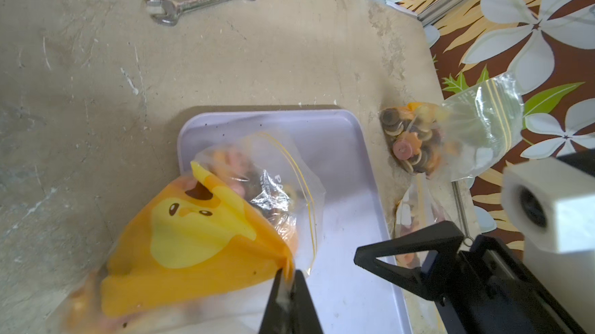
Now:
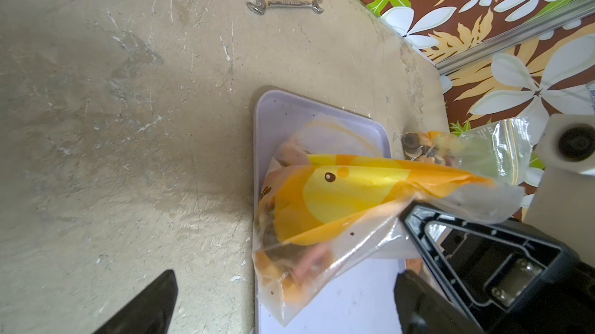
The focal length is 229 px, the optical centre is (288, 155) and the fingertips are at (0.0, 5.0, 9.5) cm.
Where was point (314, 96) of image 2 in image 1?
[260, 102]
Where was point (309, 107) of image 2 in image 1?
[251, 118]
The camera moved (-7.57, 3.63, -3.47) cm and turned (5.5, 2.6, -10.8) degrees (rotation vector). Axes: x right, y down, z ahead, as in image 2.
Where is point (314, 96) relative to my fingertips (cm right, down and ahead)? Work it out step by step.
Same point in image 1: (260, 102)
Lens distortion: small
Without the rotation = (260, 102) rotated by (-5.5, -2.6, 10.8) degrees = (258, 119)
Shift in x = 258 - 314 = -56 px
Pixels from centre = 258 - 288 = -30 px
Depth = (focal length * move right - pixels from centre * move ahead) / shift = (229 * (-7.57) - (-30) * (-3.47)) / (-56) = (-1733.53 - 104.1) / (-56) = -1837.63 / (-56) = 32.8 cm
Right of the camera ~ 3.8 cm
Down from the camera ~ -7.9 cm
Offset = (right, down, depth) - fingertips = (3.8, -7.9, 32.8) - (0.0, 5.0, 9.5) = (3.8, -12.9, 23.3) cm
Between the fingers? no
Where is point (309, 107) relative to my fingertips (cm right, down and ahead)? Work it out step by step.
Same point in image 1: (251, 118)
Lens distortion: small
Without the rotation = (251, 118) rotated by (-5.5, -2.6, 10.8) degrees = (246, 133)
Shift in x = 246 - 309 = -63 px
Pixels from centre = 246 - 288 = -42 px
Depth = (focal length * move right - pixels from centre * move ahead) / shift = (229 * (-7.57) - (-42) * (-3.47)) / (-63) = (-1733.53 - 145.74) / (-63) = -1879.27 / (-63) = 29.8 cm
Right of the camera ~ 2.7 cm
Down from the camera ~ -5.9 cm
Offset = (right, down, depth) - fingertips = (2.7, -5.9, 29.8) - (0.0, 5.0, 9.5) = (2.7, -10.9, 20.3) cm
Between the fingers? no
